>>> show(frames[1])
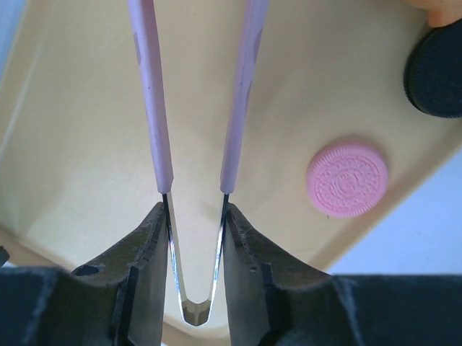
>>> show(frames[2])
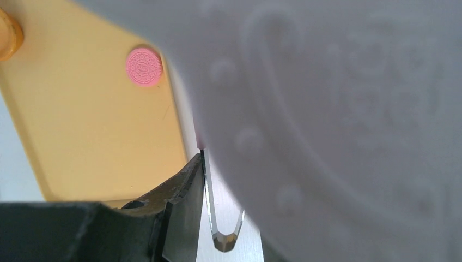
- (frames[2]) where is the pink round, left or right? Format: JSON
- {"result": "left"}
